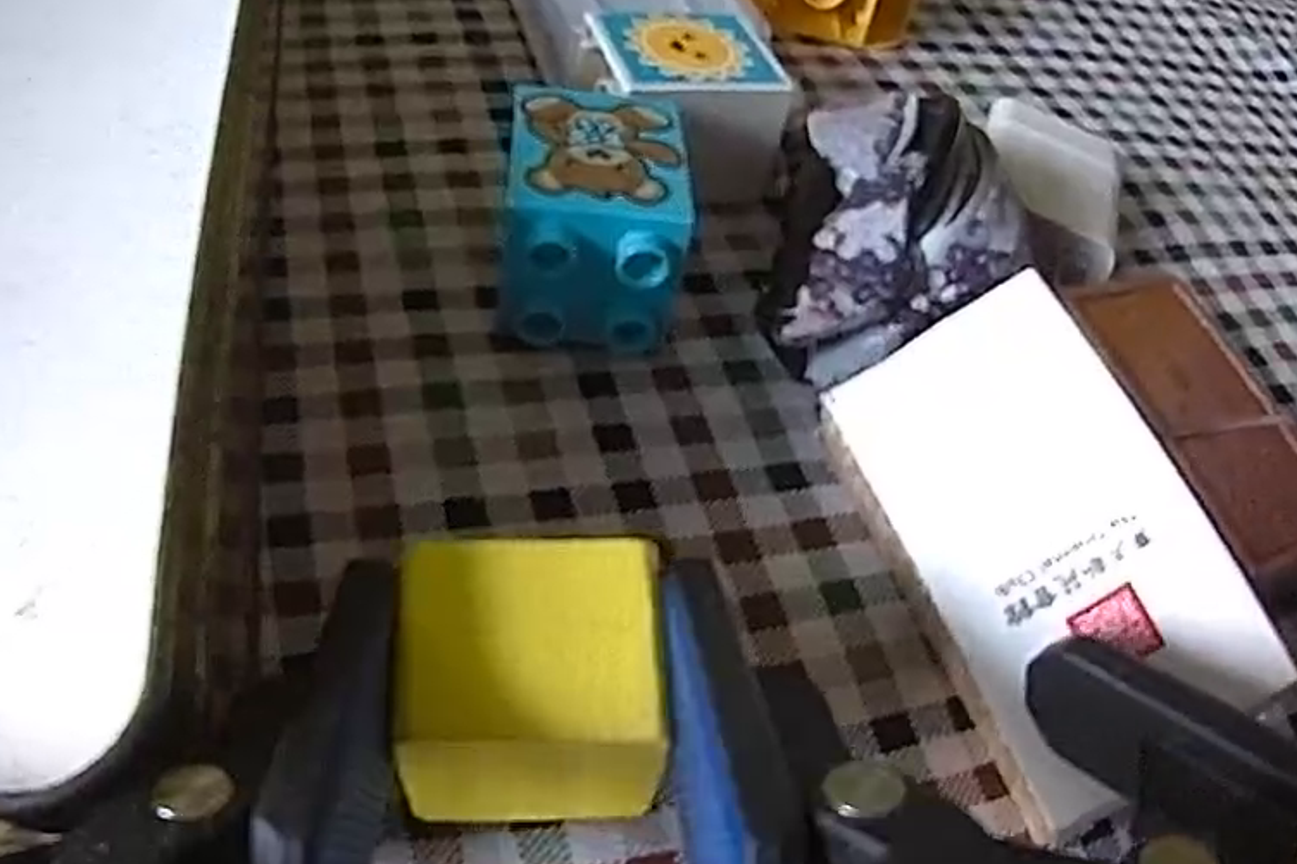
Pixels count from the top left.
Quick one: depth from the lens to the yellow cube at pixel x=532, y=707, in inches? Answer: Around 4.1 in
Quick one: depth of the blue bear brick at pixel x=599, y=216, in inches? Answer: Around 6.7 in
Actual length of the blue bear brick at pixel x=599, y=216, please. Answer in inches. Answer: Around 1.8 in
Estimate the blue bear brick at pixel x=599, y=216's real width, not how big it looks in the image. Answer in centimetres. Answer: Around 3.2 cm
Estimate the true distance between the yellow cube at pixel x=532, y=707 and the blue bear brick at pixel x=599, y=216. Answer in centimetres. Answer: Around 8.9 cm
